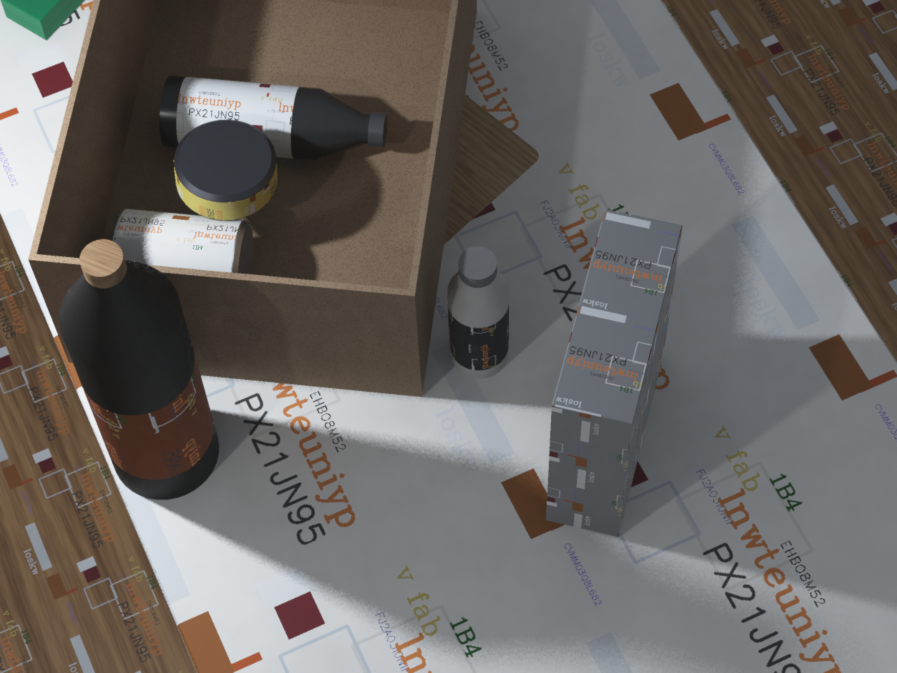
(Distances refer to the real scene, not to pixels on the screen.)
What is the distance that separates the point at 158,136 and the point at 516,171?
32.1 centimetres

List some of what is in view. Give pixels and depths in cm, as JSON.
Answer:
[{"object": "box", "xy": [611, 372], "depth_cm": 148.7}]

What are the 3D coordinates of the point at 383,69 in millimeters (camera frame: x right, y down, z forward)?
(-59, -241, 1869)

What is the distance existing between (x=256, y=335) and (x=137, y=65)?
1.121 ft

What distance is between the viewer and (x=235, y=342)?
1.667 m

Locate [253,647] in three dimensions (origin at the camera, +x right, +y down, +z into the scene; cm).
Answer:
(-15.3, 24.3, 161.2)

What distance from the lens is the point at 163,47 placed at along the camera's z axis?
1.886 meters

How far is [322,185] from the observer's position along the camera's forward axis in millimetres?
1811

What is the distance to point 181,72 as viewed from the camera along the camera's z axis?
1.872 m

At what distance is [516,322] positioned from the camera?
1745mm

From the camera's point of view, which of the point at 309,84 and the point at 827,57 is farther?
the point at 827,57

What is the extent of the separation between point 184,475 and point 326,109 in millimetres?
350

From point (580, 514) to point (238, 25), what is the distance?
0.584 meters

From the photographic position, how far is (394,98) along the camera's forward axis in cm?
185.4

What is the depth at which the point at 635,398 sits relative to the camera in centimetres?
147.6

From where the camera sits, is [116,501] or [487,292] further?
[116,501]

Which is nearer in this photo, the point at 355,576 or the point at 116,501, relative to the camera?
the point at 355,576

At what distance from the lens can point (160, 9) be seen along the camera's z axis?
190.7 cm
